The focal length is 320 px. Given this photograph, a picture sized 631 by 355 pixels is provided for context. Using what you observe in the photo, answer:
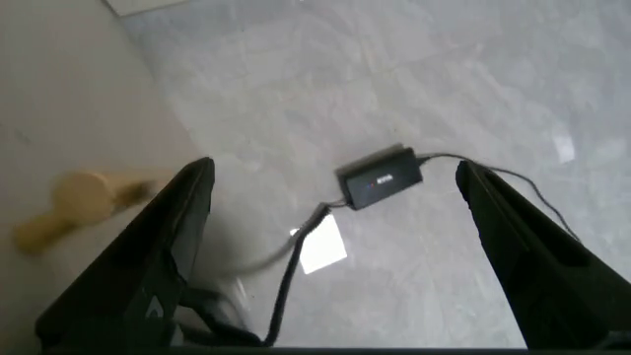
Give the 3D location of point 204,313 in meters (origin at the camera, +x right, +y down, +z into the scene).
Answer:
(-0.191, 0.238, 0.562)

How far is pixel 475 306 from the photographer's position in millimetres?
934

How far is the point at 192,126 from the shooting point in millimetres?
730

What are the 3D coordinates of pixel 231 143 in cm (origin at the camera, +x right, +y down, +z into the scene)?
(-19.2, -7.6, 74.8)

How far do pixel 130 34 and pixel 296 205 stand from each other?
1.732ft

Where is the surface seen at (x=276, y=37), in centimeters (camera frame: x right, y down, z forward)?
(-9.1, -33.2, 77.6)

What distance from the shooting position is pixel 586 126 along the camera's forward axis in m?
0.981

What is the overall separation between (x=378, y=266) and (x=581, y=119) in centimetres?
77.2

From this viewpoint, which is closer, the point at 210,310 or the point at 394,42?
the point at 210,310

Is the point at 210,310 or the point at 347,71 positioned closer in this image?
the point at 210,310

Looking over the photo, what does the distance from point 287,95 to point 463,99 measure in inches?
19.02

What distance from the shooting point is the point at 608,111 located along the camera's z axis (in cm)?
99.6

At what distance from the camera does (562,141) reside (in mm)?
965

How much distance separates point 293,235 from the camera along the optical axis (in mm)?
789

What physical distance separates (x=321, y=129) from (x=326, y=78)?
128mm

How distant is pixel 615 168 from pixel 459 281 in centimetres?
64.4

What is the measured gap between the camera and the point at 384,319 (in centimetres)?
87.0

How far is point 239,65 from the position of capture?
2.476 ft

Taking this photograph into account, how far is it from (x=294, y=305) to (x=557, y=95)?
0.959 meters

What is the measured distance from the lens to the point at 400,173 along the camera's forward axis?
0.809 m
